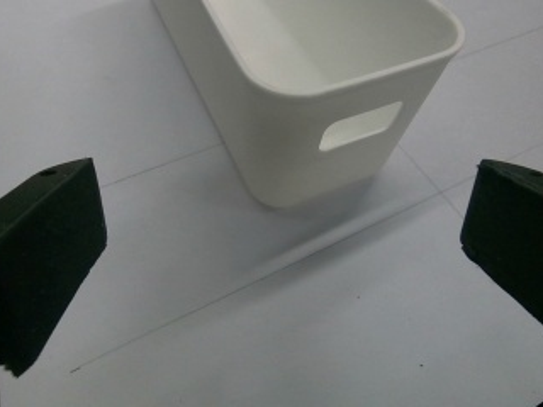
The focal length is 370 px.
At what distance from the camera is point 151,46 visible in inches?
11.30

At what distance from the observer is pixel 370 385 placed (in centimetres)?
16.9

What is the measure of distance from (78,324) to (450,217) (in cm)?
21.0

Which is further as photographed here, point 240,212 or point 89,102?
point 89,102

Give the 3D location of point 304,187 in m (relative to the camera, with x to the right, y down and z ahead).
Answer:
(0.017, -0.009, 0.195)

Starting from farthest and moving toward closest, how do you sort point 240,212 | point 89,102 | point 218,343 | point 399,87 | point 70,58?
point 70,58, point 89,102, point 240,212, point 218,343, point 399,87

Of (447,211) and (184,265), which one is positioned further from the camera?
(447,211)

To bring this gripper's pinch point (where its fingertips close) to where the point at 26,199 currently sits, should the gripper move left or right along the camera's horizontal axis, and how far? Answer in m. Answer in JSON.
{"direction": "left", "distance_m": 0.047}

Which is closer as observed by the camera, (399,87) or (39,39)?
(399,87)

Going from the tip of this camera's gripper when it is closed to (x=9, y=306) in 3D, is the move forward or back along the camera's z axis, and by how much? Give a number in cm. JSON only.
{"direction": "back", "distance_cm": 5.0}

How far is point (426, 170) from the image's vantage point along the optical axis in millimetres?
234

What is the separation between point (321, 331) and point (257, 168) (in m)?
0.086

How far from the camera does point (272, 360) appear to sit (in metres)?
0.173

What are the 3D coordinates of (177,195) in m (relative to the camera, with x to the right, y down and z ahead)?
(-0.056, -0.005, 0.218)

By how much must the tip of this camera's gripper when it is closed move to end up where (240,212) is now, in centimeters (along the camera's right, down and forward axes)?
(-2.0, 1.0, 10.6)

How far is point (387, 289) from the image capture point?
0.635 feet

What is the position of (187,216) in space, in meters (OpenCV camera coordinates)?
(-0.048, 0.007, 0.211)

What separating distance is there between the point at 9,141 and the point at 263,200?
6.84 inches

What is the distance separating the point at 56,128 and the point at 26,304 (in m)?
0.217

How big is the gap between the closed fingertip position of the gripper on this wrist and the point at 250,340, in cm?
10.0

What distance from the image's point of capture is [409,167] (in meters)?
0.235

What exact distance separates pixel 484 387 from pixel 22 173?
276mm

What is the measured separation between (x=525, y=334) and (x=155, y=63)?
289 mm

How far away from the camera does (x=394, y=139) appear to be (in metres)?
0.193

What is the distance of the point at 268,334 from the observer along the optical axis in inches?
7.05

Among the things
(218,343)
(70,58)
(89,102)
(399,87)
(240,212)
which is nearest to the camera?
(399,87)

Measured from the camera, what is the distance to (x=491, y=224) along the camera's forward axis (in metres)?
0.086
